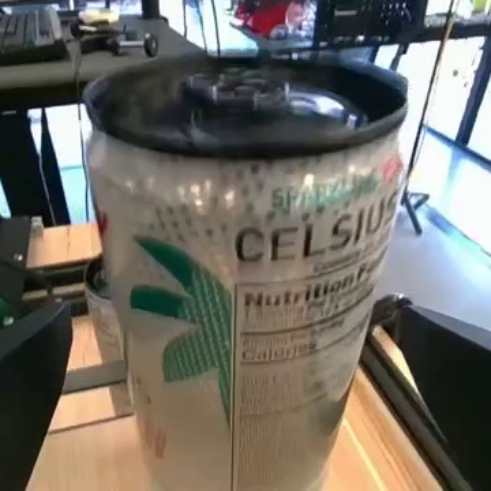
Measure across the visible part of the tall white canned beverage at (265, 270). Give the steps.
Real span ~ 5.0 cm
Endpoints: (105, 270), (381, 270)
Span in the image = 381 - 105 = 276 px
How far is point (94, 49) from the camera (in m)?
0.830
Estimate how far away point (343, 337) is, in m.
0.082
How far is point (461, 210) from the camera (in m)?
2.234
